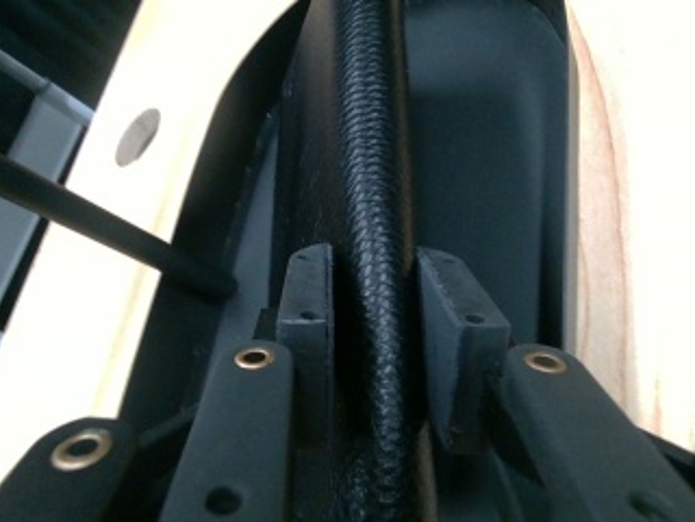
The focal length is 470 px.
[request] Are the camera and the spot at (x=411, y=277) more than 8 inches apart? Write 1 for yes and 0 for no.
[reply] 0
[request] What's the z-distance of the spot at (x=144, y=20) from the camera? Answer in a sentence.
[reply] The camera is 16.6 inches from the spot at (x=144, y=20).
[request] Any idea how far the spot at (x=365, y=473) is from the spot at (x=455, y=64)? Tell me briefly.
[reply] Around 6.7 inches, point to point.
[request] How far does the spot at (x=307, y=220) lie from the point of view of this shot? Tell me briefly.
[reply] 6.3 inches or so.
